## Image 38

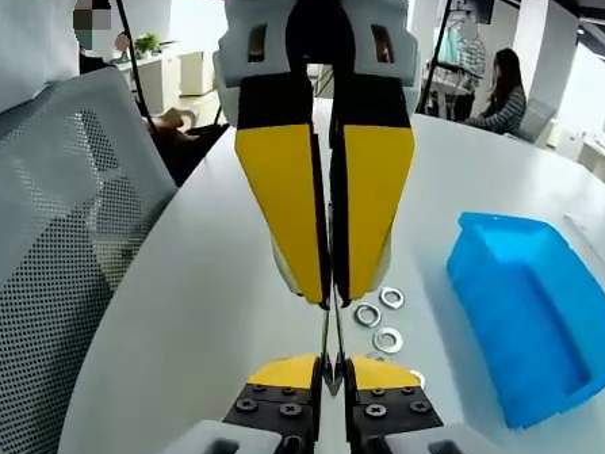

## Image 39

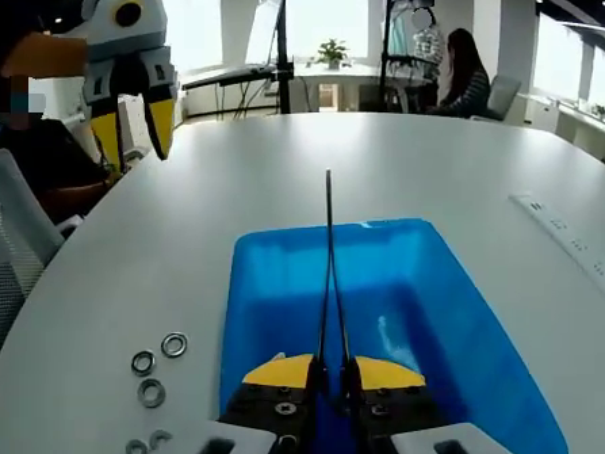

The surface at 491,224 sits 0.25 m from the camera.
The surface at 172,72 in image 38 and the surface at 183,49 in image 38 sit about 0.78 m from each other.
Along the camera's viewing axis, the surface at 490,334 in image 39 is 0.10 m out.
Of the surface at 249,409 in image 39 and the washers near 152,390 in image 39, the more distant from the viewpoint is the washers near 152,390 in image 39.
